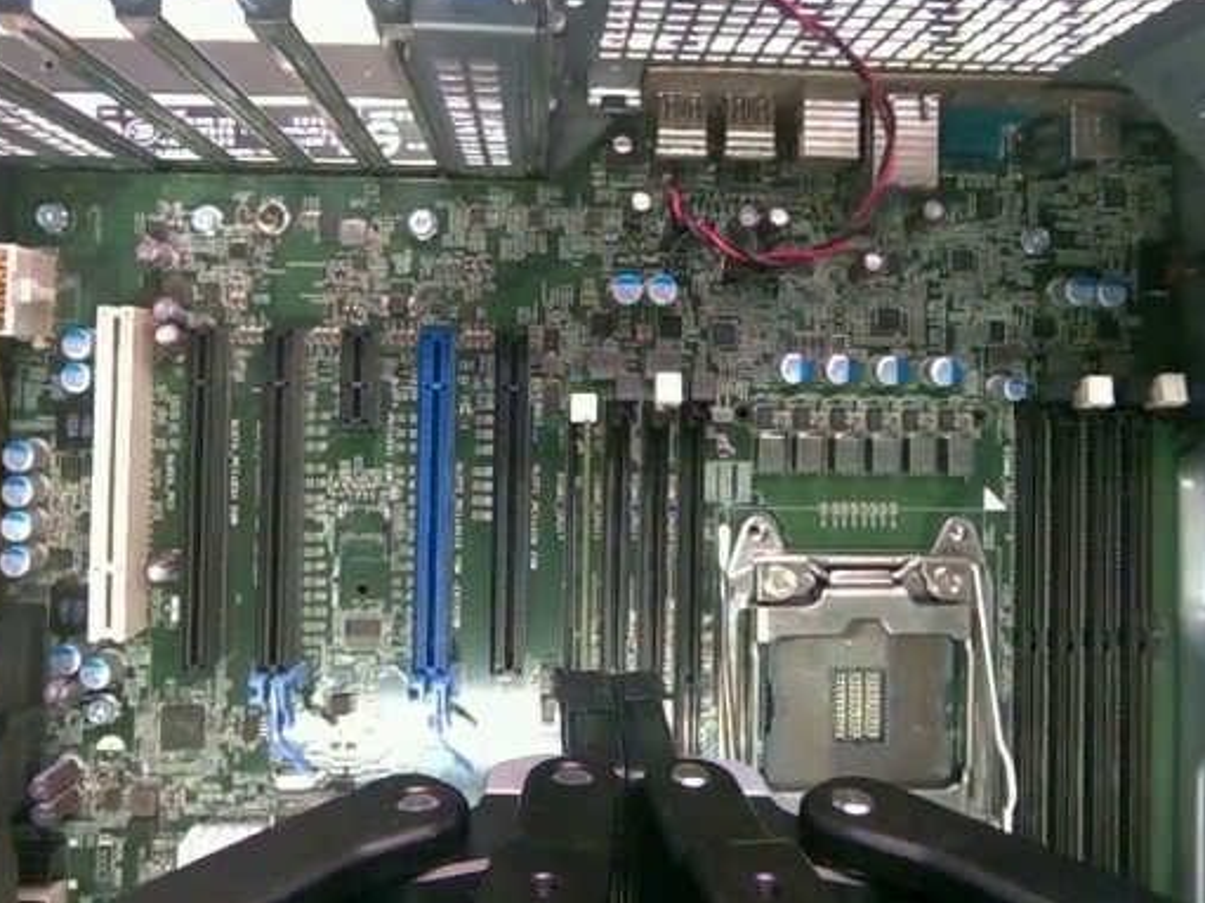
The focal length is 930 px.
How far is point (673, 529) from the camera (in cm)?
25.8
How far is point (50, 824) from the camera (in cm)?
24.2
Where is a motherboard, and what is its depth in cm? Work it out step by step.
Position in the image: (477, 437)
Edge pixels: (39, 540), (1109, 490)
Size in the image = √((1109 − 39)² + (540 − 490)²) = 1071 px
Actual size ≈ 29.8 cm
Distance = focal length × actual size / size in the image = 930 × 29.8 / 1071 = 25.9 cm
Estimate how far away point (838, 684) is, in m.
0.26
